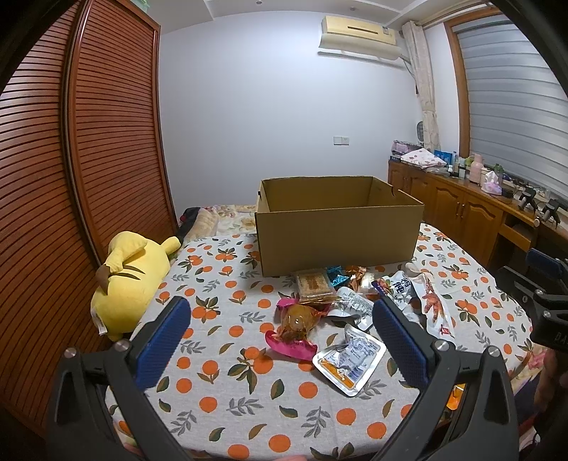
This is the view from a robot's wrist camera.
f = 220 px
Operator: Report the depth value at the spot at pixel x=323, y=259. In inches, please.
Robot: About 14.5 in
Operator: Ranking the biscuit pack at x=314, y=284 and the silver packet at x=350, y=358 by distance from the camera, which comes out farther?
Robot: The biscuit pack
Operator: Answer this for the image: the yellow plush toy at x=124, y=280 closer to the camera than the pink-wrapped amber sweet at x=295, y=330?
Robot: No
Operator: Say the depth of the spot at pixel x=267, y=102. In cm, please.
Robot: About 183.0 cm
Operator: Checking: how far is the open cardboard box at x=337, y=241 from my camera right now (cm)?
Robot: About 35.4 cm
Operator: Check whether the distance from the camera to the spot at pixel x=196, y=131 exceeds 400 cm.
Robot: No
